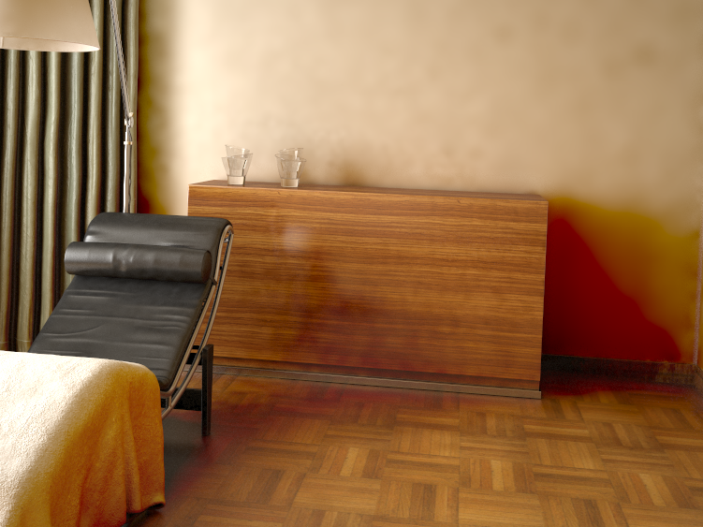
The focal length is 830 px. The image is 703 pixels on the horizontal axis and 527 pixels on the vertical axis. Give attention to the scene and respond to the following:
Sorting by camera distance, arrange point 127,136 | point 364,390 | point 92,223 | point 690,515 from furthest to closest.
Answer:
point 364,390
point 127,136
point 92,223
point 690,515

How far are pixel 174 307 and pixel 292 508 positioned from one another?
0.89m

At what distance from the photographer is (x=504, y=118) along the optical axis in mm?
4096

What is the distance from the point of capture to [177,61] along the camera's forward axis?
4270 millimetres

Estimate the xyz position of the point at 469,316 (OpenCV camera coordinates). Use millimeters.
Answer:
(537, 238, 3830)

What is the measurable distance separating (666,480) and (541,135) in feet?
5.76

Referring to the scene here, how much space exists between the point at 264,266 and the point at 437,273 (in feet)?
2.66

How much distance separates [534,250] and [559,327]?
2.12 feet

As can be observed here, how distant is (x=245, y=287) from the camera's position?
395cm

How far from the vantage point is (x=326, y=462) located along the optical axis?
3054 mm

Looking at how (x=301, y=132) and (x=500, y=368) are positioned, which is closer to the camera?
(x=500, y=368)

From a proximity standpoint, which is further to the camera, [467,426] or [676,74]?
[676,74]

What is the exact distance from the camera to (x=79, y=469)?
7.06 feet

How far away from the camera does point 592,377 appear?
4221 mm

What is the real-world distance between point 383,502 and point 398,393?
3.63ft

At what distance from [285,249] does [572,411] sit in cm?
146

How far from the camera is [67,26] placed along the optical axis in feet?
7.67

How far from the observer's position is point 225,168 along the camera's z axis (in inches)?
157

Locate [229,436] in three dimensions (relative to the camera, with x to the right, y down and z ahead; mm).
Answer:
(-464, 653, 3260)

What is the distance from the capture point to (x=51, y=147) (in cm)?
391

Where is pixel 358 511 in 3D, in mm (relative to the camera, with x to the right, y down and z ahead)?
(20, 764, 2695)

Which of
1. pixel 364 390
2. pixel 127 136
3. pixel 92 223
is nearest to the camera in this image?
pixel 92 223

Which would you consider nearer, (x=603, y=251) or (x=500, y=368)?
(x=500, y=368)
